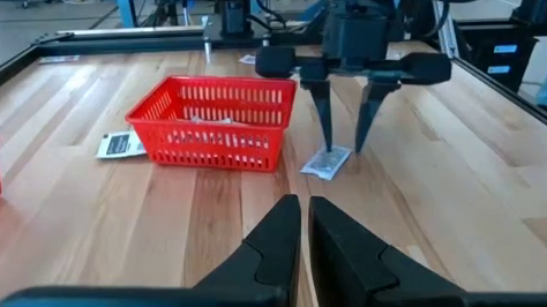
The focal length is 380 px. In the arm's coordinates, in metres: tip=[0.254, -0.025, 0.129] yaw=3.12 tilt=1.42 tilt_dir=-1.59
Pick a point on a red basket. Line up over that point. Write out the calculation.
Red basket: pixel (240, 145)
Going straight down, the gripper lands: below the picture
Error right in the picture ≈ -0.045 m
Error up in the picture ≈ 0.222 m
Picture right, in the arm's axes = (cos(yaw), sin(yaw)) = (cos(3.12), sin(3.12)) = (-1.000, 0.022)
Picture up, in the arm's axes = (-sin(yaw), cos(yaw)) = (-0.022, -1.000)
Move = error right · picture right + error up · picture up = -0.045 · (-1.000, 0.022) + 0.222 · (-0.022, -1.000) = (0.040, -0.223) m
Target = tip + move = (0.254, -0.025) + (0.040, -0.223) = (0.294, -0.248) m
Length of the move = √(0.040² + (-0.223)²) = 0.227 m
Lined up to begin with (within 0.02 m)? 0.227 ≥ 0.02, so no
